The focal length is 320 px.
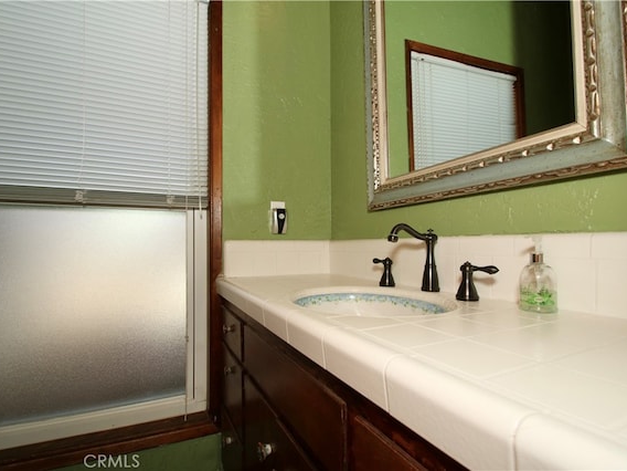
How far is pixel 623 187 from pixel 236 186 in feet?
3.89

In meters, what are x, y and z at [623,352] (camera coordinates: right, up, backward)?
(0.38, -0.14, -0.40)

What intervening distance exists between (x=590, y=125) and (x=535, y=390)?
0.54 meters

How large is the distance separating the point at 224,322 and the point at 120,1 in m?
1.33

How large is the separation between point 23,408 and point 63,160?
2.90ft

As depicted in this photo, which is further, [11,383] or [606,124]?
[11,383]

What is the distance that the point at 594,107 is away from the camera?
23.1 inches

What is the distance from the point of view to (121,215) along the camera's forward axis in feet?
4.04

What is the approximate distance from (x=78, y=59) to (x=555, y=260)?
1.63 metres

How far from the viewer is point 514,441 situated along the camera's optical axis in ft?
0.74

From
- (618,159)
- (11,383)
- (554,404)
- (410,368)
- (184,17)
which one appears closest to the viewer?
(554,404)

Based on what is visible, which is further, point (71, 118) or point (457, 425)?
point (71, 118)

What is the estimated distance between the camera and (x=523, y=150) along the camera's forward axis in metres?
0.69

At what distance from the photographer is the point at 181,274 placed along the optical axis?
132cm

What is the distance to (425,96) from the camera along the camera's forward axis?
1048 millimetres

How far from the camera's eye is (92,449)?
1.09 meters

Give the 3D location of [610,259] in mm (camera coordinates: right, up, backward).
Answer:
(519, -42, -574)

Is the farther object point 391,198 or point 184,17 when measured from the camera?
point 184,17

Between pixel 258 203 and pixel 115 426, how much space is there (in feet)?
3.36

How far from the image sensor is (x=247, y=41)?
55.4 inches

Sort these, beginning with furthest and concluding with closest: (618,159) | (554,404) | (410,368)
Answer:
1. (618,159)
2. (410,368)
3. (554,404)

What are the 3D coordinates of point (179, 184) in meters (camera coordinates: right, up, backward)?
(-0.56, 0.21, -1.30)

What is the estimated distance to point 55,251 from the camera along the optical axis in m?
1.14
